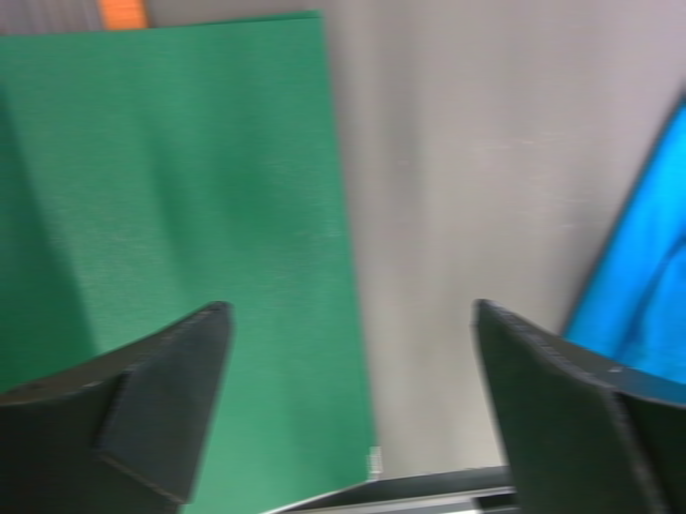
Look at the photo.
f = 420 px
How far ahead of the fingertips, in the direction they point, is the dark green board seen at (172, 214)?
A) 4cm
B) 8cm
B
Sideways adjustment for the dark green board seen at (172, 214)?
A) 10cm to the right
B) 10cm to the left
B
